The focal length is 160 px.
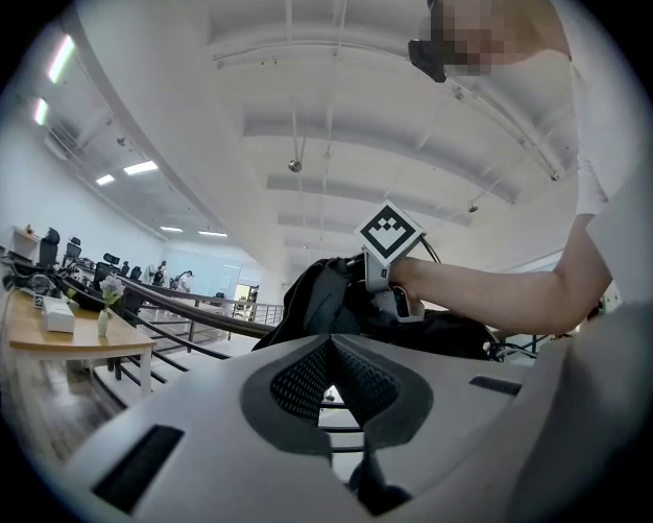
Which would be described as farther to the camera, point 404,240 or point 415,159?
point 415,159

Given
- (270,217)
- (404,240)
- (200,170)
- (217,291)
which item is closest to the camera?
(404,240)

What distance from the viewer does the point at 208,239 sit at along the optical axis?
16.625 feet

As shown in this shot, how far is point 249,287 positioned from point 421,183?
625.8 cm

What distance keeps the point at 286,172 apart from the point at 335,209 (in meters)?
1.611

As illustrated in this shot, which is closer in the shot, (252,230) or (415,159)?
(415,159)

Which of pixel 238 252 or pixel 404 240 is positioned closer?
pixel 404 240

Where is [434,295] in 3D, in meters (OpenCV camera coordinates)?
(0.147, 0.047, 0.188)

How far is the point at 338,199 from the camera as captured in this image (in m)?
3.738

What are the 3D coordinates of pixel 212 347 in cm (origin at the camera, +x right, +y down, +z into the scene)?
(-230.4, 173.9, 256.5)

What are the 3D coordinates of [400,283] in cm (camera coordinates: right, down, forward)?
(10.4, 3.1, 21.0)

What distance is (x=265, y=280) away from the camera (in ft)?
18.343

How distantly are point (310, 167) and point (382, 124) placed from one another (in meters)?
1.584

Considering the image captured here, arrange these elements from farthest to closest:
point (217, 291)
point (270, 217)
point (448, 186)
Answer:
point (217, 291), point (270, 217), point (448, 186)

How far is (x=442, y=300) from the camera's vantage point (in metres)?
0.182

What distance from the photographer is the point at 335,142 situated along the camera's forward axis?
203.8 centimetres

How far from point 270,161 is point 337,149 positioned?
1.358m

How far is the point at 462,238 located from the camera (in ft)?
12.761

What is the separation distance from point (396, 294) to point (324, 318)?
10.5 cm

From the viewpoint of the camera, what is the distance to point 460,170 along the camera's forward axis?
81.35 inches

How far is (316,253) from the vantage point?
6635 mm

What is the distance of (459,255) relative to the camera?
3.926m

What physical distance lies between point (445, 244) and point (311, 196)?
181.19 inches
